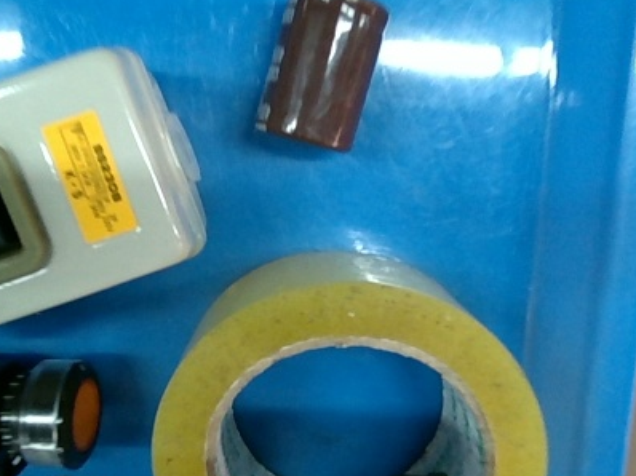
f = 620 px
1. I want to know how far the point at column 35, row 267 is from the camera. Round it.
About 6 in
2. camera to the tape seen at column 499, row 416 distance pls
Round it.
About 7 in
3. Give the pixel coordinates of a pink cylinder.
Can't see any pink cylinder
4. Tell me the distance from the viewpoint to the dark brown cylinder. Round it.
About 7 in
